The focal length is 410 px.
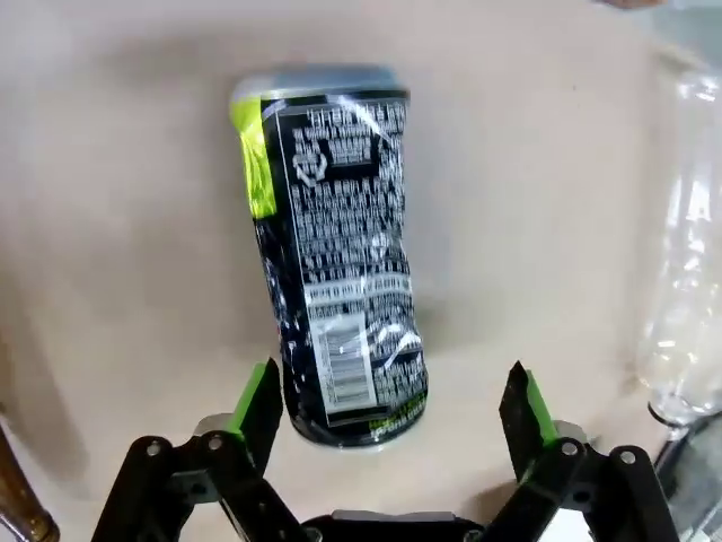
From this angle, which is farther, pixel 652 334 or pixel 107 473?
pixel 652 334

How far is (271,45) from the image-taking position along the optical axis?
12.0 centimetres

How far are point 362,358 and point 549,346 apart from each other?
0.436ft

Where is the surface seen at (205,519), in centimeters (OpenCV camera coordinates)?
(-8.5, 13.2, 18.5)

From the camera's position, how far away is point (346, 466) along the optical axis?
7.67 inches

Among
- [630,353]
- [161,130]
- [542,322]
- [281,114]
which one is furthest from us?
[630,353]

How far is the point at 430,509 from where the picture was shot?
231 millimetres

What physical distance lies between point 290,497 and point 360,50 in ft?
0.687

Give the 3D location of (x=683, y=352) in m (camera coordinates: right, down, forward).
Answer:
(0.272, 0.064, 0.265)

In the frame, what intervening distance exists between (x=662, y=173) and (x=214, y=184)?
0.236 meters

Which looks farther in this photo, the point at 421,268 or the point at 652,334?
the point at 652,334

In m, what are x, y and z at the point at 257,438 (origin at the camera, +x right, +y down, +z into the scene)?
(-0.030, 0.047, 0.111)

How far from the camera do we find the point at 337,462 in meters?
0.192

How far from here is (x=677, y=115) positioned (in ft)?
0.587

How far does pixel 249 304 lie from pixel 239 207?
0.121 ft

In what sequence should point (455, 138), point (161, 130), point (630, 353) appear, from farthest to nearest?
1. point (630, 353)
2. point (455, 138)
3. point (161, 130)

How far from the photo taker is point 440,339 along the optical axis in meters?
0.181

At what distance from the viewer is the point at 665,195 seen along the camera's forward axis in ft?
0.642

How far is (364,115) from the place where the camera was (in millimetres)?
98

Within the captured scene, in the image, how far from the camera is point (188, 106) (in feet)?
0.393

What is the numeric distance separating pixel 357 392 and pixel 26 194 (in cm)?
13.7

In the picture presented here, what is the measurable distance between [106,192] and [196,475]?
9.8 centimetres

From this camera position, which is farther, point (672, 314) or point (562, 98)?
point (672, 314)
